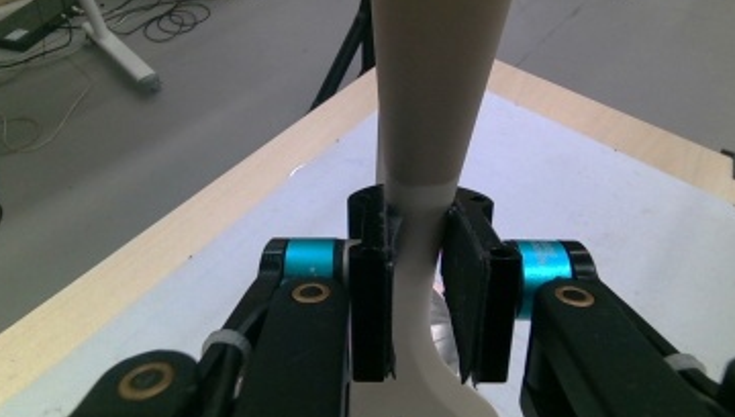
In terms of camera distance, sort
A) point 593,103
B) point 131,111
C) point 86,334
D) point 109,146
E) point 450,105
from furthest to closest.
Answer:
point 131,111 → point 109,146 → point 593,103 → point 86,334 → point 450,105

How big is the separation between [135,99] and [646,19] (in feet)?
7.311

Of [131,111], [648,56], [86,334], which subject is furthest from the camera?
[648,56]

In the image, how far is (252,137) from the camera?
1.451m

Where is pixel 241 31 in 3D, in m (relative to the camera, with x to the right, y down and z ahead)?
(-0.524, -0.740, 1.849)

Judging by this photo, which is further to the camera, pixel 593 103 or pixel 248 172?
pixel 593 103

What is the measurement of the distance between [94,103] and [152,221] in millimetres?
614

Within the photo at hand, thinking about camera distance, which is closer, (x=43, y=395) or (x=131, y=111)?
(x=43, y=395)

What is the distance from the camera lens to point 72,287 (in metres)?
0.404

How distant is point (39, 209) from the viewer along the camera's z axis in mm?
1254

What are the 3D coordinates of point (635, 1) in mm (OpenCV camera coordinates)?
(1329, -1025, 2139)

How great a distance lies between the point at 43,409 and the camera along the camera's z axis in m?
0.325

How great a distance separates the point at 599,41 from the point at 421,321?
7.108 ft

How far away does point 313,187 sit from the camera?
0.462 m

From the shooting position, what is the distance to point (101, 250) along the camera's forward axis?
1178mm

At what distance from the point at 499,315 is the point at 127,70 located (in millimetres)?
1792

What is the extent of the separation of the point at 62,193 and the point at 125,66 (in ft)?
1.766

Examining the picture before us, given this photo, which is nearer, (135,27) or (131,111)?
(131,111)

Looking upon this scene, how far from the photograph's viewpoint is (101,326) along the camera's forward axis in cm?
37.5

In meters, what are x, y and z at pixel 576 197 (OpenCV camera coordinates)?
(0.220, -0.012, 0.460)

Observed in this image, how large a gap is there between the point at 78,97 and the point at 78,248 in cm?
67.5

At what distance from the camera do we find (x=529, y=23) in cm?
198.5

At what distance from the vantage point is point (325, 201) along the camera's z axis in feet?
1.477
